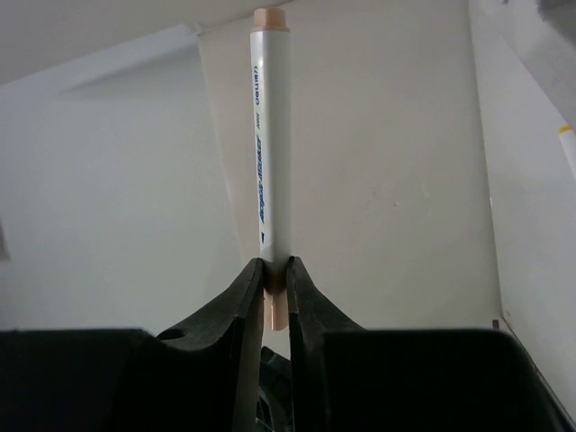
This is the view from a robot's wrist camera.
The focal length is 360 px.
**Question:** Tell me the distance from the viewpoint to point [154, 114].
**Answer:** 84.6 cm.

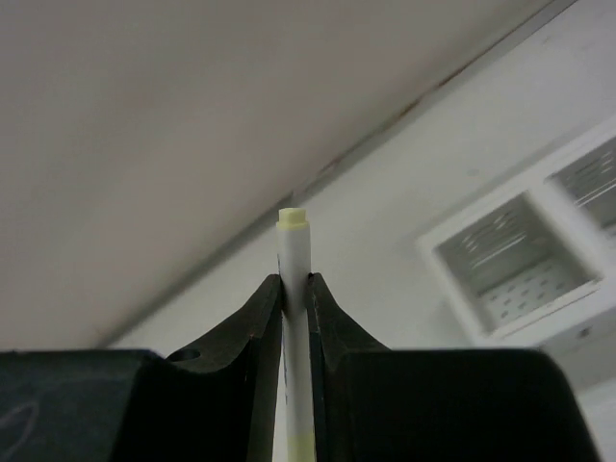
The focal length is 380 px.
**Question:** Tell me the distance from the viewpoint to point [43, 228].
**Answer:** 52.2 cm.

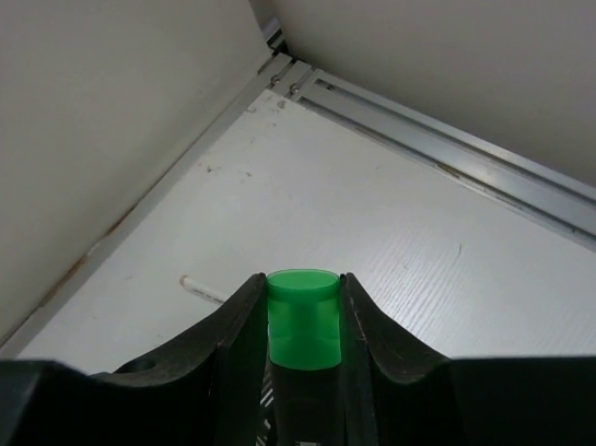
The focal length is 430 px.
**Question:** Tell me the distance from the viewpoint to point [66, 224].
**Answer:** 42.1 cm.

